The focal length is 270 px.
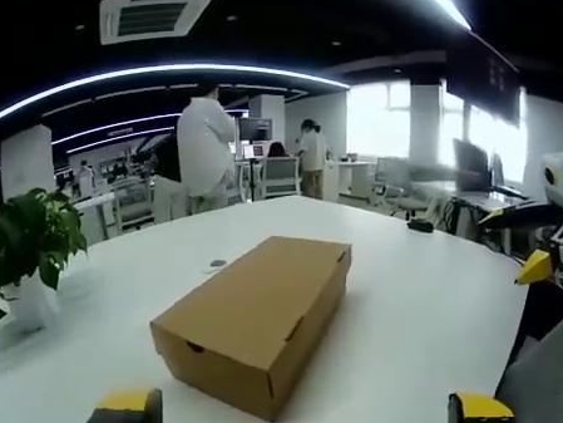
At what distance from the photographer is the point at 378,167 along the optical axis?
14.188 feet

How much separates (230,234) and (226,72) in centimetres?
457.0

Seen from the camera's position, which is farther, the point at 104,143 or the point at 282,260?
the point at 104,143

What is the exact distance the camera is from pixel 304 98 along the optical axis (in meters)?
6.02

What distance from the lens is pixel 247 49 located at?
12.347 feet

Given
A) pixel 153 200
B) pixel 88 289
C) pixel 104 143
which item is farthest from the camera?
pixel 104 143

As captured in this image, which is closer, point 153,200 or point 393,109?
point 153,200

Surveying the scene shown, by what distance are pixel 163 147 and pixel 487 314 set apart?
9.377 ft

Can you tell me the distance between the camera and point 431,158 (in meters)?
3.92

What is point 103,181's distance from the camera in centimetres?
449.0

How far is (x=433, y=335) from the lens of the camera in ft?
1.03

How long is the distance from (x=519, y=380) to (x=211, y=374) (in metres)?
0.39

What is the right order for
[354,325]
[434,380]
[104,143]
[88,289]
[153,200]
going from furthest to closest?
[104,143], [153,200], [88,289], [354,325], [434,380]

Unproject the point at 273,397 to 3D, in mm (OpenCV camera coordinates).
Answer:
(-10, 165, 196)

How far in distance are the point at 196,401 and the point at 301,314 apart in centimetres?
16.6

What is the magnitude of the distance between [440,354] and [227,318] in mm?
288

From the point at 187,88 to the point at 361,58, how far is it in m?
3.35

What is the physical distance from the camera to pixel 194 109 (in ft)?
5.33

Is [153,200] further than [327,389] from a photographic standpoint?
Yes

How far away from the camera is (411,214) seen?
2871mm

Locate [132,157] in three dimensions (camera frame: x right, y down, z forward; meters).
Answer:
(-3.627, -1.501, 5.686)

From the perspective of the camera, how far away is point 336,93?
5351mm

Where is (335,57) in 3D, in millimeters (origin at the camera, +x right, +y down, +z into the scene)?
(895, -2973, 4314)
